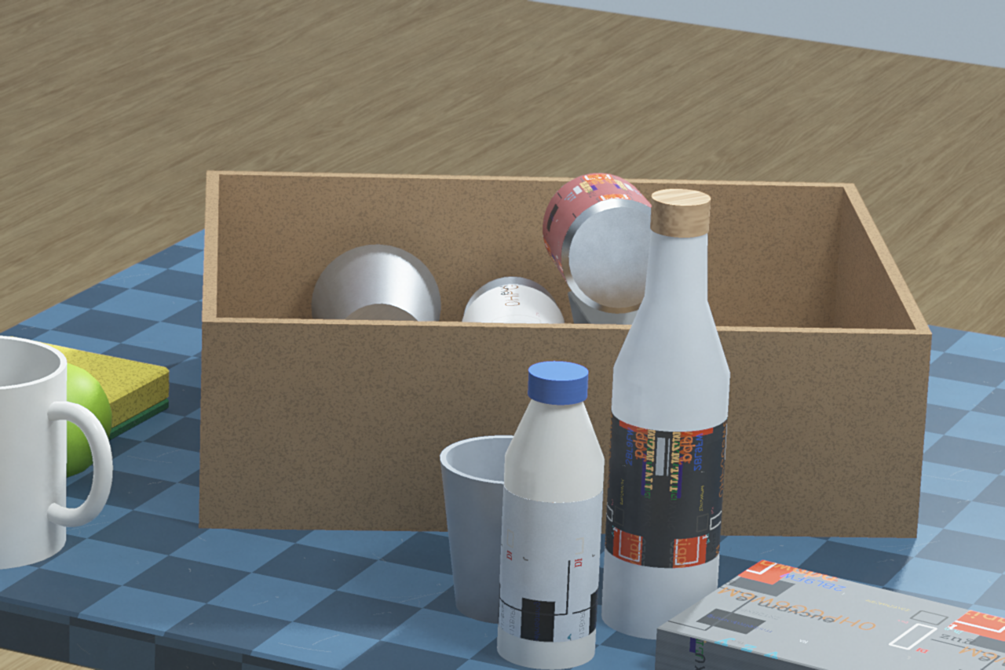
### Compare the depth of the spot at pixel (193, 222) and the can located at (601, 241). Which is farther?
spot at pixel (193, 222)

### Report the depth value at the mug located at (41, 453). Give it in cm.
215

### depth of the spot at pixel (1, 658)
Give it in cm.
421

### Where along the depth axis is the bottle located at (551, 526), counting from the camera (cm)?
203

### Looking at this photo, what's the depth of the spot at pixel (462, 653) (cm)?
207

### Let me know the depth of the spot at pixel (495, 631). Give it in cm.
210

### I need to know which of the spot at pixel (269, 651) and the spot at pixel (840, 270) is farther from the camera.
spot at pixel (840, 270)

### Camera distance of the spot at pixel (432, 183) (cm)?
247

